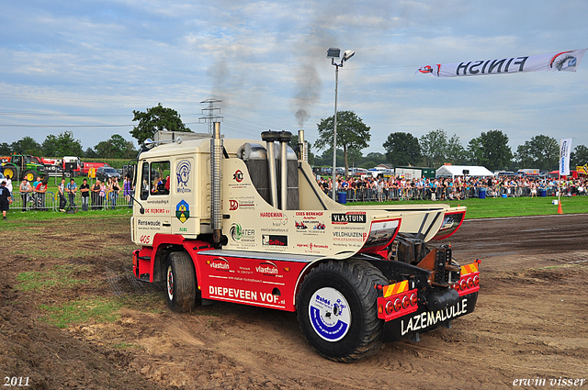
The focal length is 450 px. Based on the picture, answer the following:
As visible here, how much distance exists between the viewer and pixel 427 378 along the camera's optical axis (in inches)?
193

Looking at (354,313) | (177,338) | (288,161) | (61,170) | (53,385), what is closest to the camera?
(53,385)

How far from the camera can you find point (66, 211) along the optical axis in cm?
2302

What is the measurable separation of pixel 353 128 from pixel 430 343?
66607 millimetres

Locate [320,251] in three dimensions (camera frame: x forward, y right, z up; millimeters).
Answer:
(5648, 329, -715)

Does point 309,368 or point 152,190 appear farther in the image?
point 152,190

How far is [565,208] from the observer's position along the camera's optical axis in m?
28.2

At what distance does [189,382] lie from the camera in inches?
188

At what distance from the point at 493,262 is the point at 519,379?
7.09m

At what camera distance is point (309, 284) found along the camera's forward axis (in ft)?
18.2

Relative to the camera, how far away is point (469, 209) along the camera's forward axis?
89.0 ft

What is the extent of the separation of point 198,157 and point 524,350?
5.33 metres

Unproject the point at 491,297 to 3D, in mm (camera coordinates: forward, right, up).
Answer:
(8211, 3612, -1877)

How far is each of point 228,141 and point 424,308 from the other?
4.07 metres

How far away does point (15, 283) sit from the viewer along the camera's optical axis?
9.02 m

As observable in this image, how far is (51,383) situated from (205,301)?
3246mm

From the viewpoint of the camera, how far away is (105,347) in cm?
575

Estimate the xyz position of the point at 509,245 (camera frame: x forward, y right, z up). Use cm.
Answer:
(1405, 672, -158)

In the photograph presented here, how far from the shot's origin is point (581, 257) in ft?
39.6

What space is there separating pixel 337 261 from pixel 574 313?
4530 millimetres

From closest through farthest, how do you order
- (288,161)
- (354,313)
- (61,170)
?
1. (354,313)
2. (288,161)
3. (61,170)

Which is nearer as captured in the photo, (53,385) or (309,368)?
(53,385)

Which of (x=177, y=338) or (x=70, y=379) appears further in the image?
(x=177, y=338)
